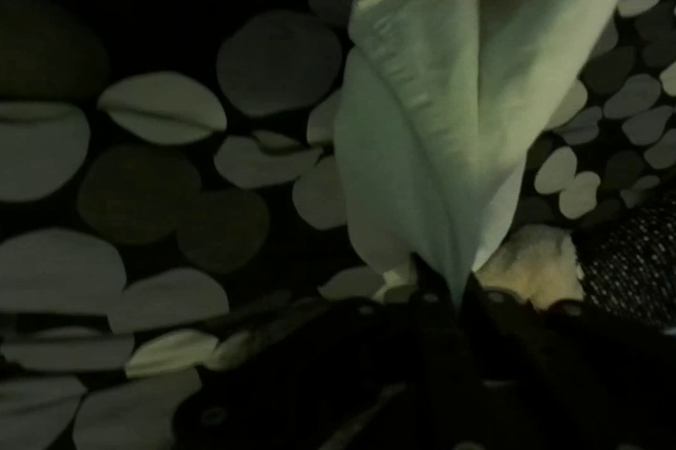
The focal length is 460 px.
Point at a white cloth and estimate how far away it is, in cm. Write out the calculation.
Pixel: (464, 64)
Endpoints: (346, 63), (526, 149)
Span in the image = √((526 - 346)² + (149 - 63)²) = 199 px
Actual span ≈ 6.5 cm
Depth = focal length × actual span / span in the image = 460 × 6.5 / 199 = 15.0 cm
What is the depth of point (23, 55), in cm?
26.4
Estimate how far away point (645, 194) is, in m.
0.54
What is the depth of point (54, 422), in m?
0.42
